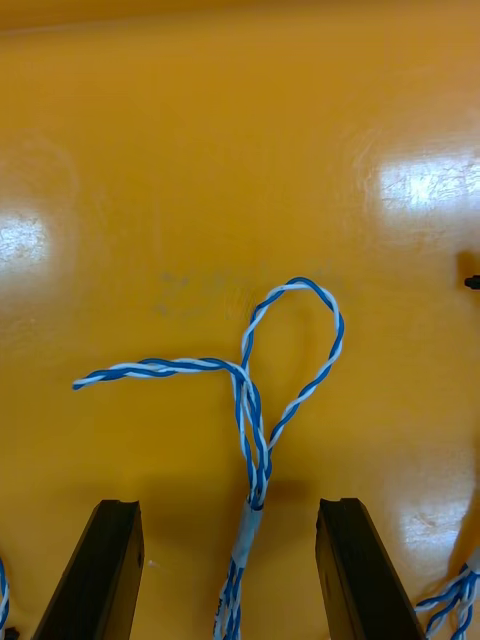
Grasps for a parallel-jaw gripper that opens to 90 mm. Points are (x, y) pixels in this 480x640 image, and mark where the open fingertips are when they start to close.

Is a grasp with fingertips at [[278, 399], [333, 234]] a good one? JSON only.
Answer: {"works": false, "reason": "slips"}

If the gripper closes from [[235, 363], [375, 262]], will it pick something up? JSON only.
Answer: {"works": true}

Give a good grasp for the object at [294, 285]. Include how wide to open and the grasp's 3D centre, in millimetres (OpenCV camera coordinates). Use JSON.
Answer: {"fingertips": [[230, 362], [382, 275]], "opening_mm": 45, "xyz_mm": [19, 0, 102]}

